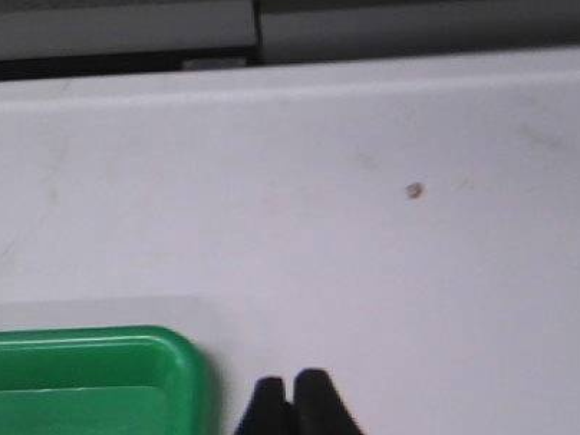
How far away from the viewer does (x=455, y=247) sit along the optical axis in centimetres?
36.3

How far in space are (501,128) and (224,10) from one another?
17.1 cm

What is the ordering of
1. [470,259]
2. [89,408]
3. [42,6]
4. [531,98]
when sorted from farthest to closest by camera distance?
1. [531,98]
2. [42,6]
3. [470,259]
4. [89,408]

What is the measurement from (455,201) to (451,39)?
111 millimetres

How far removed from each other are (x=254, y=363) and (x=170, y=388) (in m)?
0.042

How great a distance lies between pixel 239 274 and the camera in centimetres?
36.1

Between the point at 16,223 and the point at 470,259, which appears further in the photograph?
the point at 16,223

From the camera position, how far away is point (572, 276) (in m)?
0.352

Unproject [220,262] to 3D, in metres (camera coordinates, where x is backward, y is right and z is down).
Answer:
(-0.365, -0.036, 0.023)

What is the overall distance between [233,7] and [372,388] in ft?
0.741

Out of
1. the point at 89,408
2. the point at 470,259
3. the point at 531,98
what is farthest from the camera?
the point at 531,98

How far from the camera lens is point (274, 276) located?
360 mm

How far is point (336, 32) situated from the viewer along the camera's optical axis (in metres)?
0.424

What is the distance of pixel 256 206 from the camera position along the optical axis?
1.255ft

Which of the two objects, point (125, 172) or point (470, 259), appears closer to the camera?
point (470, 259)

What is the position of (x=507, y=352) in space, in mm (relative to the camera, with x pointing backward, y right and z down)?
(-333, 102, 64)

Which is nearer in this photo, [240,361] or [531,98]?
[240,361]

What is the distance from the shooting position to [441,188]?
0.382 metres

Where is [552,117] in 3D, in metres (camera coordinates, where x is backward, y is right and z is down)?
(-0.403, 0.147, -0.056)

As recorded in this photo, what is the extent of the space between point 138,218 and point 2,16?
0.145 m

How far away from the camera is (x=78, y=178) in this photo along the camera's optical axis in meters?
0.398

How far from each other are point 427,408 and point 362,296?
0.205ft

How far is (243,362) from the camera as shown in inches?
13.21
